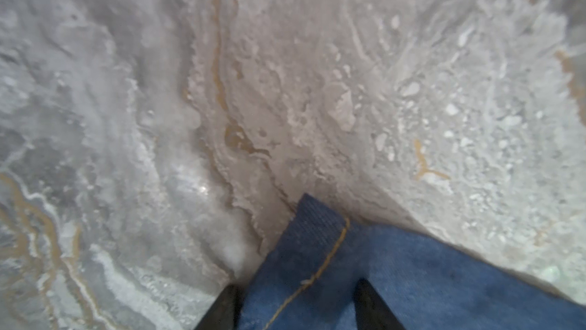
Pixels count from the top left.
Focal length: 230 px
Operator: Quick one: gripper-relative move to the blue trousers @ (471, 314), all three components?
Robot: right 7.8 centimetres / down 1.6 centimetres / forward 0.1 centimetres
